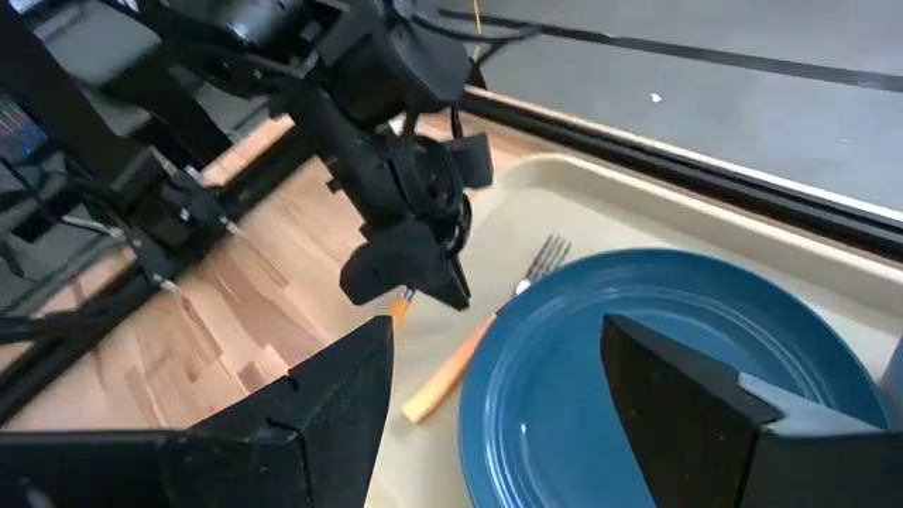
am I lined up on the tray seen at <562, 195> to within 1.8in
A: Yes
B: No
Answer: B
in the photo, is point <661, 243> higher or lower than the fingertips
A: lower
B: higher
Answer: B
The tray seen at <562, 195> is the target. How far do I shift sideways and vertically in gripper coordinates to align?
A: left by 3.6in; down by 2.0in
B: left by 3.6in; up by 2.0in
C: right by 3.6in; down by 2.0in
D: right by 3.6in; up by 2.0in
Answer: C
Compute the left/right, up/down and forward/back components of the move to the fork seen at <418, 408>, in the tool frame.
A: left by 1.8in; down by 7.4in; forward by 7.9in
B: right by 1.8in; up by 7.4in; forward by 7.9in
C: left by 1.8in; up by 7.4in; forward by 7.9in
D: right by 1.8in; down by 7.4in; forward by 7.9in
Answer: A
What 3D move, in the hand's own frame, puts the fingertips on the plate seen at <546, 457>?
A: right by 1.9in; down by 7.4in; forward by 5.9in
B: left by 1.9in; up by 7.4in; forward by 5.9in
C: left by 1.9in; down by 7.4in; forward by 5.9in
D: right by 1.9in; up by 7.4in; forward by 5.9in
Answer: A
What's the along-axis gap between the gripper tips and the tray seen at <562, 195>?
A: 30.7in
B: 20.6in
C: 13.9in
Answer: C
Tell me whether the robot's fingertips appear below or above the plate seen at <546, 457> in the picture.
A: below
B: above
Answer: B
